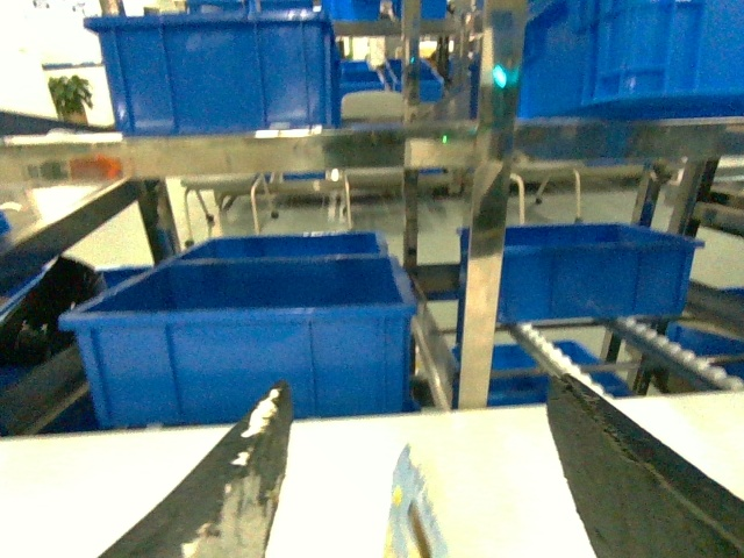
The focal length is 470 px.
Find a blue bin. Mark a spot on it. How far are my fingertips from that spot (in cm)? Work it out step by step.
Where the fingertips would meet: at (424, 393), depth ≈ 10.0 cm
Blue bin: at (181, 345), depth ≈ 61.7 cm
Ahead = object depth - fingertip depth = 61.7 - 10.0 = 51.7 cm
Right of the fingertips ≈ -27.5 cm
Down from the fingertips ≈ 5.5 cm
Total distance = √(ahead² + right² + down²) = √(51.7² + (-27.5)² + 5.5²) = 58.8 cm
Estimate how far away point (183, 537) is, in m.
0.06
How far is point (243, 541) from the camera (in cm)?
7.3
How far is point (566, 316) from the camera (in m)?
1.04
